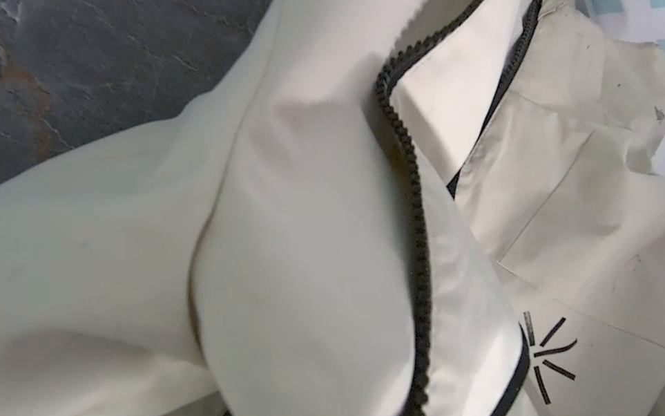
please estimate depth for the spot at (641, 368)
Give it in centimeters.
26.0cm.

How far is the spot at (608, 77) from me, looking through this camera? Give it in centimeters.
31.5cm.

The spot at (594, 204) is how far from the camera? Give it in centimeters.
26.9cm.

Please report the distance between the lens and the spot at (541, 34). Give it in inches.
12.1in.

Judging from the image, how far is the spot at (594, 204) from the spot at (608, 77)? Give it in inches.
3.9in.

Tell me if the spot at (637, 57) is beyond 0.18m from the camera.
Yep.

